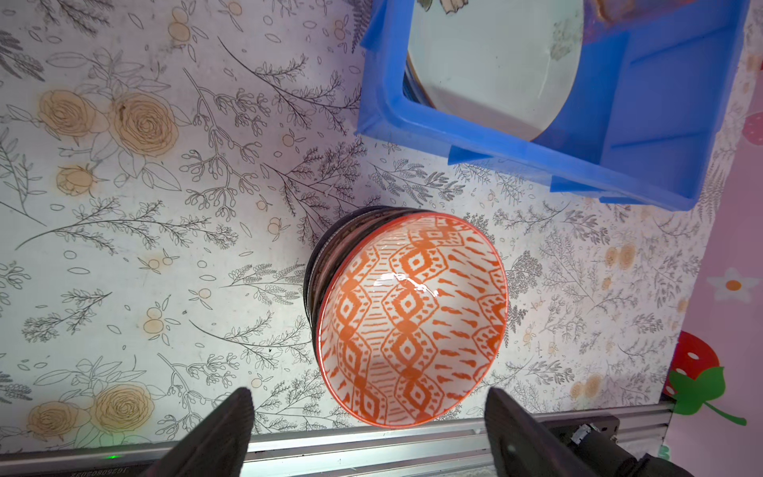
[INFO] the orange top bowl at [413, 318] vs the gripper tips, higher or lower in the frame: higher
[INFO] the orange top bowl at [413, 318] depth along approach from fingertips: 9.6 centimeters
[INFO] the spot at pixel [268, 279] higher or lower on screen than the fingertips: higher
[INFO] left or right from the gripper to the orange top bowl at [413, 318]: right
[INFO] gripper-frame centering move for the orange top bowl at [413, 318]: right: 3.4 centimeters and down: 4.5 centimeters
